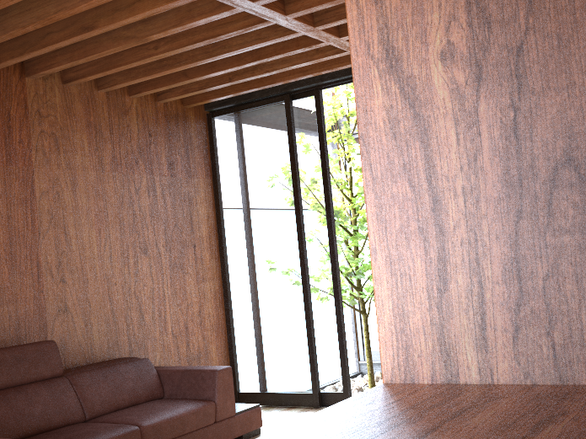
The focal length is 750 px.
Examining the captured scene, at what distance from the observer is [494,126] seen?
76 cm

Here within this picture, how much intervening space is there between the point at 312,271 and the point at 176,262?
3.21 ft

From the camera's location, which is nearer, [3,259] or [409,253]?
[409,253]

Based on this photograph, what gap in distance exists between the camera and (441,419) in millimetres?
628

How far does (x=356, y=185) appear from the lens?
626cm

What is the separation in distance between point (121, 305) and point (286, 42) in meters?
1.98

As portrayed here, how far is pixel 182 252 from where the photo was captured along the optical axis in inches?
213

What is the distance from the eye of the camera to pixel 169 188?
5.38 meters

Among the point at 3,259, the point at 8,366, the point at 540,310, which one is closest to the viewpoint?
the point at 540,310

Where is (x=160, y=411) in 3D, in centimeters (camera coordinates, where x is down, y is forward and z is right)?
(105, 405, -72)

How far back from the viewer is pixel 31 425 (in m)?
3.74

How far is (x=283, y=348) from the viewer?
5.48m

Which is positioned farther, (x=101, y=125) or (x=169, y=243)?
(x=169, y=243)

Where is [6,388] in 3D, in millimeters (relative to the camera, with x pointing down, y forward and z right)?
(865, 3797, -1463)

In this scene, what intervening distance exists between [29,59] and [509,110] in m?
4.15

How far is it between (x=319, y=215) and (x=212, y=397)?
1.62 metres

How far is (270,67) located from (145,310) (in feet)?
5.96

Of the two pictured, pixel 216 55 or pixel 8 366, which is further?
pixel 216 55

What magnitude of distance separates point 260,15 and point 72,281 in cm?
200

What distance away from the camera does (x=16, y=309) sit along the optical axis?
4.19 metres

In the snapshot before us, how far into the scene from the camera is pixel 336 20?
3949 mm

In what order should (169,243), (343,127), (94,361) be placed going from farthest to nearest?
1. (343,127)
2. (169,243)
3. (94,361)

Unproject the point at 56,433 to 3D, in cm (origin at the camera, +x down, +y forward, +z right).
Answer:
(107, 371, -118)
